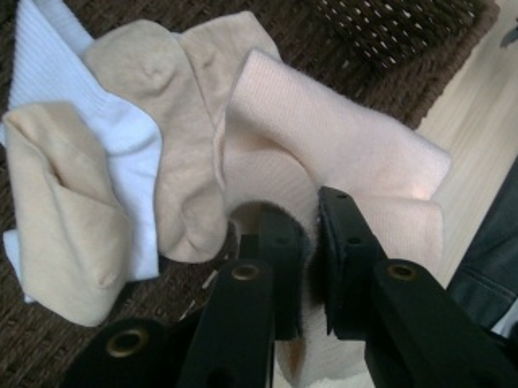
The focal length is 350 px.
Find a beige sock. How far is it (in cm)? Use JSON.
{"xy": [72, 219], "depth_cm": 18.5}
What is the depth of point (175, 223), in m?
0.244
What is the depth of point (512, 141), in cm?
35.2
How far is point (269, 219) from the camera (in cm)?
9.2
